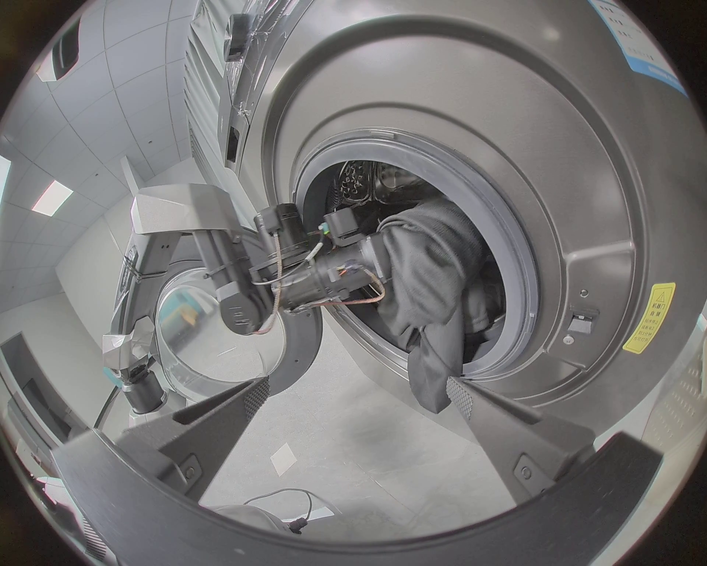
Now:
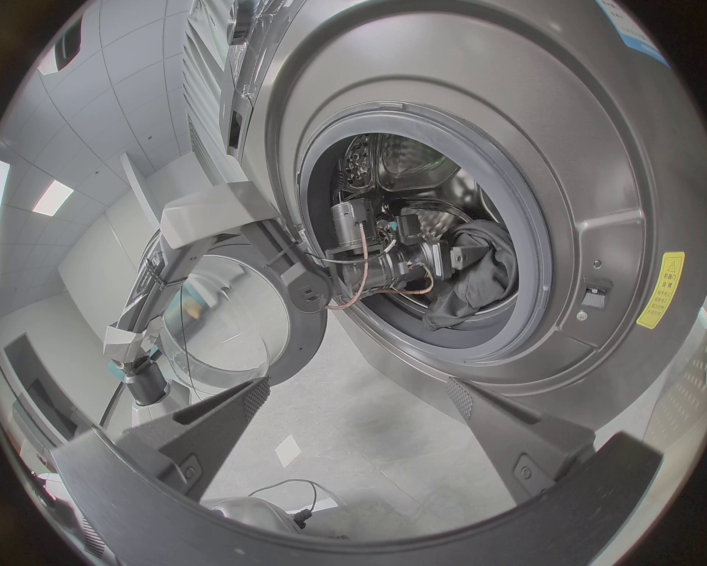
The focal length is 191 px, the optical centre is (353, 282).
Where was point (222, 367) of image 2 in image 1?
[219, 378]
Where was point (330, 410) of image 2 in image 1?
[325, 420]
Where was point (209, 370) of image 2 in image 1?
[205, 381]
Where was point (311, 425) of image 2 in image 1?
[307, 435]
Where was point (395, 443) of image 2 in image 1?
[390, 454]
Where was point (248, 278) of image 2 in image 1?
hidden
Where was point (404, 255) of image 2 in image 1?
moved
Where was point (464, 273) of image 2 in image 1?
moved
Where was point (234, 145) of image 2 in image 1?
[232, 159]
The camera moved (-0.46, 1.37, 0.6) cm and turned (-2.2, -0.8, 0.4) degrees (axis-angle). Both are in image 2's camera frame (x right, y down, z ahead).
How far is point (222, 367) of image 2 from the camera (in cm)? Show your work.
Same point in image 1: (219, 378)
Lens distortion: too large to triangulate
Depth ≈ 40.4 cm
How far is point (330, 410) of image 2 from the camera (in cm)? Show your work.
Same point in image 1: (325, 420)
Lens distortion: too large to triangulate
Depth ≈ 58.5 cm
